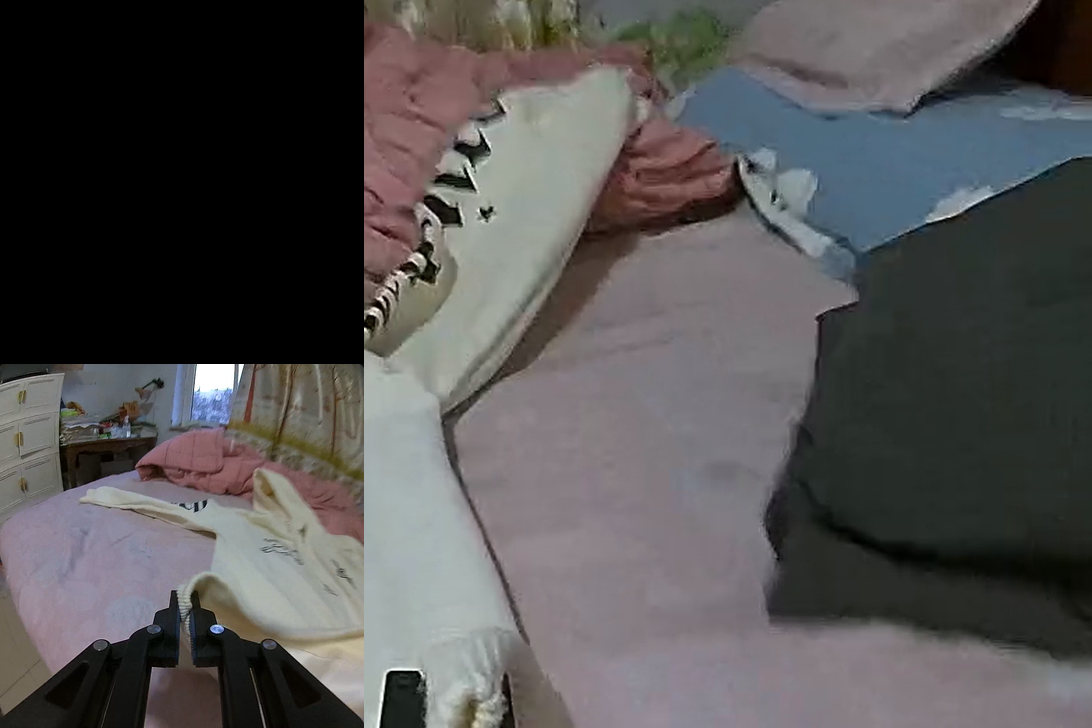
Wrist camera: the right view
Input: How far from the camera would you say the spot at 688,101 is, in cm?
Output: 93.3 centimeters
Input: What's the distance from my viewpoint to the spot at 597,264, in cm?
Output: 67.0 centimeters
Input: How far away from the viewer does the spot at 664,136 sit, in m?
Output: 0.725 meters
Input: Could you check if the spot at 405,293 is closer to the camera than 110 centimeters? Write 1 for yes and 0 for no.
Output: 1
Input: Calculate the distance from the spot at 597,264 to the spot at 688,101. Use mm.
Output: 345 millimeters
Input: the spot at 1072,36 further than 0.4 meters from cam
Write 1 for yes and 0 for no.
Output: 1
